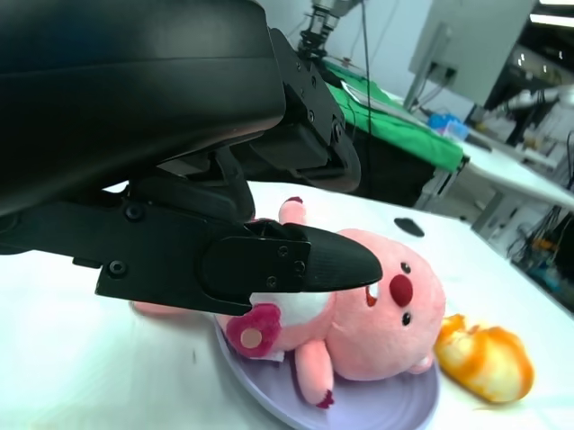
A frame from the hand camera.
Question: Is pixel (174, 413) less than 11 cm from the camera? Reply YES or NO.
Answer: NO

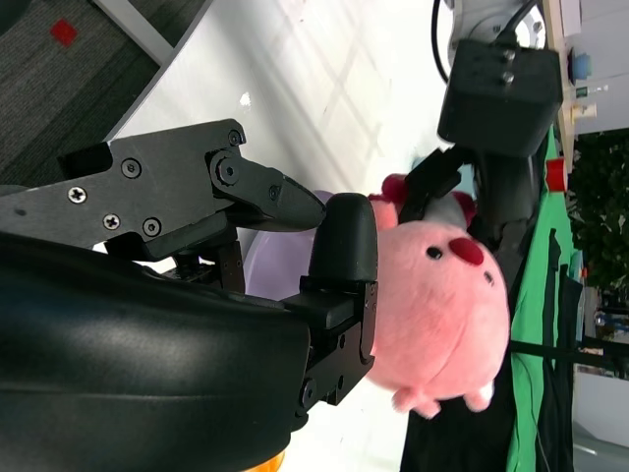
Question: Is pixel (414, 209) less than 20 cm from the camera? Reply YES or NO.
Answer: NO

